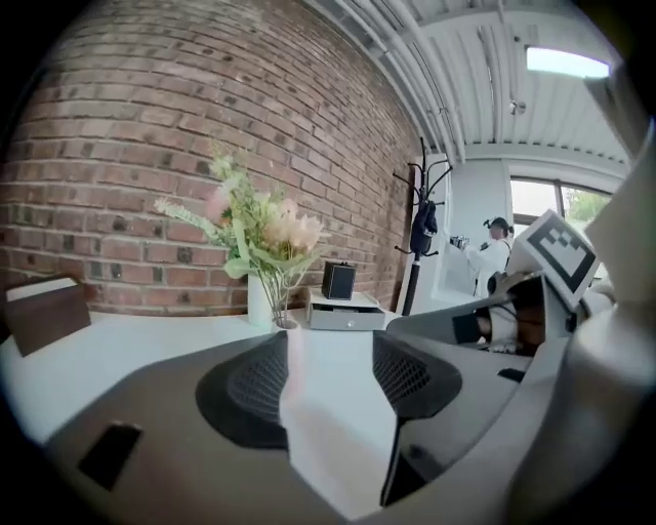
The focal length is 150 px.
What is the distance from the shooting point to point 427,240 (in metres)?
0.790

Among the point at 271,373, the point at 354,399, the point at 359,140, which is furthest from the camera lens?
the point at 359,140

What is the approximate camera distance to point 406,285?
1165 millimetres

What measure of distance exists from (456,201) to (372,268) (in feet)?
6.584

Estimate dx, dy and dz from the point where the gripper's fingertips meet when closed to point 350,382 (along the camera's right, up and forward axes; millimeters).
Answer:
(33, -186, 145)

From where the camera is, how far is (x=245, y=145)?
36.8cm

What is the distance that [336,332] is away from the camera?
440 millimetres

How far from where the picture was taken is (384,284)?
1.122m

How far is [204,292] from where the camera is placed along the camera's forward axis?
36.7cm

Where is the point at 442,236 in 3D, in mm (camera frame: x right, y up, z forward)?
(875, 188, 1035)

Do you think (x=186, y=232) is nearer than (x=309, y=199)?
Yes

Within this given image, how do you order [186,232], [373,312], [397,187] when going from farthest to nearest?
[397,187], [373,312], [186,232]

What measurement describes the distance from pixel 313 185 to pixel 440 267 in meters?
1.201

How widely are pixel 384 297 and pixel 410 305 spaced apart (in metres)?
0.305

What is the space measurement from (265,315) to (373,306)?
35.3 cm

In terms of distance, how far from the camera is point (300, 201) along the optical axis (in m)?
0.540

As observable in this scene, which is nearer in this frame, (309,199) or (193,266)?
(193,266)

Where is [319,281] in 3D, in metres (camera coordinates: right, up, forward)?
(-0.042, -0.090, 0.660)

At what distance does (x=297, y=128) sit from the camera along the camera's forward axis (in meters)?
0.468

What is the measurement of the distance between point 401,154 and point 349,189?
32.53 inches

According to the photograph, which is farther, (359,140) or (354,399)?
(359,140)

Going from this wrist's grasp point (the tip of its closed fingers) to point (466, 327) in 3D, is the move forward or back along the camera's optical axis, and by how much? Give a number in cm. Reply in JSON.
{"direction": "back", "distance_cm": 3.0}

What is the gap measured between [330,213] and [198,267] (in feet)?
1.703

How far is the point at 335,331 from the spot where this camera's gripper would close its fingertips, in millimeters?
369

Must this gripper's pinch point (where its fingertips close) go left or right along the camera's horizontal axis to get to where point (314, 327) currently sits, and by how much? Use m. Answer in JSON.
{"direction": "left", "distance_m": 0.051}

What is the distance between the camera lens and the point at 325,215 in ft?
2.070

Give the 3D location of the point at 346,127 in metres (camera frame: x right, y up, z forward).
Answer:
(0.089, 0.664, 0.629)
